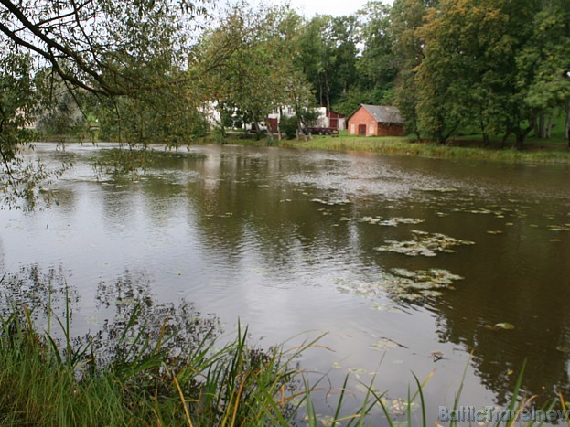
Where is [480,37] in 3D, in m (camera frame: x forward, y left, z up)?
(38.00, -15.36, 13.85)

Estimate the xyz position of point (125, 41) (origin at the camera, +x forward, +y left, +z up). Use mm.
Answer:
(8318, 2712, 2931)

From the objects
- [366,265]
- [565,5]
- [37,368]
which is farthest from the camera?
[565,5]

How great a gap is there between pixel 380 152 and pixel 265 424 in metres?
43.3

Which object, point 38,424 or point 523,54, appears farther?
point 523,54

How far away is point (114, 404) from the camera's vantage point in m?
3.09

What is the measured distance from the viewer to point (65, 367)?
3.60 metres

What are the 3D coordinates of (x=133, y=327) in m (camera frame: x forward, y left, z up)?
(5.85, 1.82, -1.37)

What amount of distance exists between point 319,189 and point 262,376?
16.5 m

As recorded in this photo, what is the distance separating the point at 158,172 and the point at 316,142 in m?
33.0

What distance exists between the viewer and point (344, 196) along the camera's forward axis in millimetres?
17604

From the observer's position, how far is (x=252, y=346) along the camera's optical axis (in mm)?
5516

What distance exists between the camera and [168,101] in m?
8.62

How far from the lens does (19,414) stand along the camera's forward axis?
10.6 ft

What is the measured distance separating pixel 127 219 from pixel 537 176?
20.9 m

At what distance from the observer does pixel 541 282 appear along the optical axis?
8.17 metres

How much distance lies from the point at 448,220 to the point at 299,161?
22.4 meters

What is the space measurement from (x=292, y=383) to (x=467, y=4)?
4065 centimetres

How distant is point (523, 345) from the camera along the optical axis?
18.8ft

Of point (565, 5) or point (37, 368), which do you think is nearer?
point (37, 368)

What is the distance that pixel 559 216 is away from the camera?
14160 millimetres

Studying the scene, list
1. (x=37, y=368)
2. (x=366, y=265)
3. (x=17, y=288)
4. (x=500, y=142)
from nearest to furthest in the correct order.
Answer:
(x=37, y=368)
(x=17, y=288)
(x=366, y=265)
(x=500, y=142)
